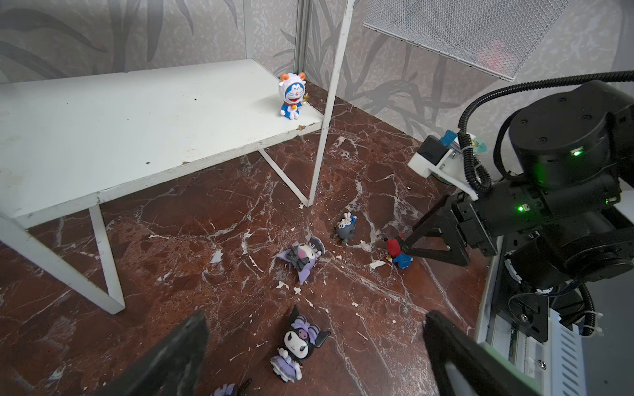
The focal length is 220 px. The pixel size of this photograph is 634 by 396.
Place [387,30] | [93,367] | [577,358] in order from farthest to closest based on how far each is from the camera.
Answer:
1. [387,30]
2. [577,358]
3. [93,367]

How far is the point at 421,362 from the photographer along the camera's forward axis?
27.6 cm

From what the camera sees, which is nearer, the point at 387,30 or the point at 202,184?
the point at 202,184

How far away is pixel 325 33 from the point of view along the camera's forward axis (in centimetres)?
71.7

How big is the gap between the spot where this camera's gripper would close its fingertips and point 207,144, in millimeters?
196

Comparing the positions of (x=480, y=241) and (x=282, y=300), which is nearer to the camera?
(x=480, y=241)

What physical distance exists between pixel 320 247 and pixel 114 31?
0.535m

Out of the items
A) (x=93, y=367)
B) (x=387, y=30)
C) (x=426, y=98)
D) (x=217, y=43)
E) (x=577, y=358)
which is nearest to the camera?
(x=93, y=367)

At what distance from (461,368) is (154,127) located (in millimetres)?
288

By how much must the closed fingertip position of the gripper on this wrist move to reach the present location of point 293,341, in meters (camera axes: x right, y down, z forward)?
(-0.024, 0.096, 0.148)

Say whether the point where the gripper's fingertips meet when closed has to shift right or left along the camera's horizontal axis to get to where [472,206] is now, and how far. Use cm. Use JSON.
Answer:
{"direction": "right", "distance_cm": 17.7}

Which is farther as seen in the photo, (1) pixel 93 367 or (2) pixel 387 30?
(2) pixel 387 30

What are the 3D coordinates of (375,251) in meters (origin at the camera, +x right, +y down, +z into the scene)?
(0.098, 0.085, 0.368)

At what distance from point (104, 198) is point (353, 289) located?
0.293 metres

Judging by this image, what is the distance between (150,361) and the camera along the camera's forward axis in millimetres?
66

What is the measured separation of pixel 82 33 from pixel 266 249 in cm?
48.1

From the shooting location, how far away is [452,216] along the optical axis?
0.256m

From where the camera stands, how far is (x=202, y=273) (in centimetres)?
30.4

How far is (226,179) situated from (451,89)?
1.948 ft

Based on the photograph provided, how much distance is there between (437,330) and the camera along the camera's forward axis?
84 millimetres

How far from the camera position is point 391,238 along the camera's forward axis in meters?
0.389

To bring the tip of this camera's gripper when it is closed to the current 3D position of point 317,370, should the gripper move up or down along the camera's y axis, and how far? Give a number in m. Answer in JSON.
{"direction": "down", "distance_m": 0.135}

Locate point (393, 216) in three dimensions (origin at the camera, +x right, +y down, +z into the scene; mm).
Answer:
(147, 35, 423)

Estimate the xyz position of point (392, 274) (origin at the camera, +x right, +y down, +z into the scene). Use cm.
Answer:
(11.9, 11.3, 34.7)

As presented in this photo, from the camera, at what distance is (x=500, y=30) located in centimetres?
46.2

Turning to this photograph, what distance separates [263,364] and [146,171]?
22.4 cm

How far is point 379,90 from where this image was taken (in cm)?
69.9
